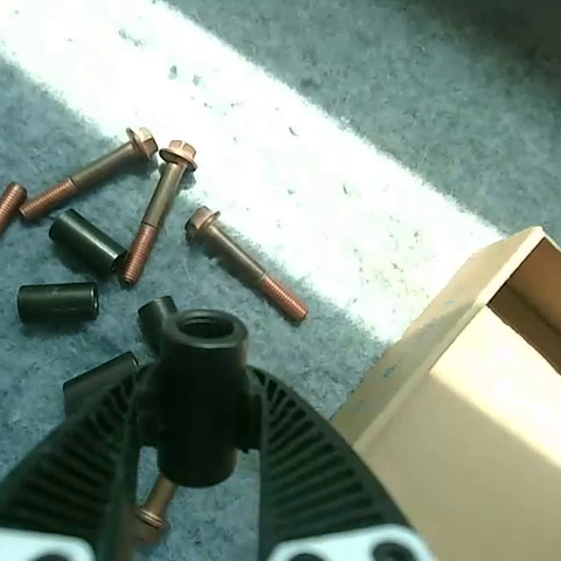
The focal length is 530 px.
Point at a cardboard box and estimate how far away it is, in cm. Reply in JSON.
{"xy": [466, 420], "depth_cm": 26.7}
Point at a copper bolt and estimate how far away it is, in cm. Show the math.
Position in the image: (139, 146)
Endpoints: (21, 206), (152, 136)
Size in the image = √((152 − 21)² + (206 − 136)²) = 149 px
Real size ≈ 7.2 cm
Depth = focal length × real size / size in the image = 530 × 7.2 / 149 = 25.6 cm
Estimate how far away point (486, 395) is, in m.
0.271
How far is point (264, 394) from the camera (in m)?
0.114
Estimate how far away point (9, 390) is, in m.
0.244
